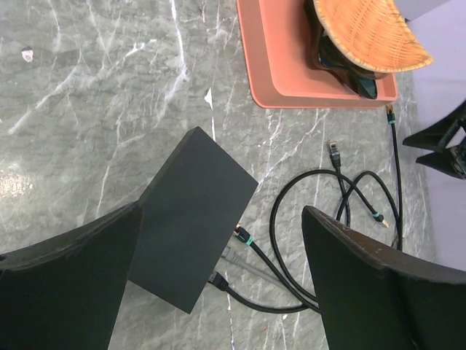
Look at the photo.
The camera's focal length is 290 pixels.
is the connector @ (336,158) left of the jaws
nope
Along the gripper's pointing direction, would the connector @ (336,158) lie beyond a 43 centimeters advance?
nope
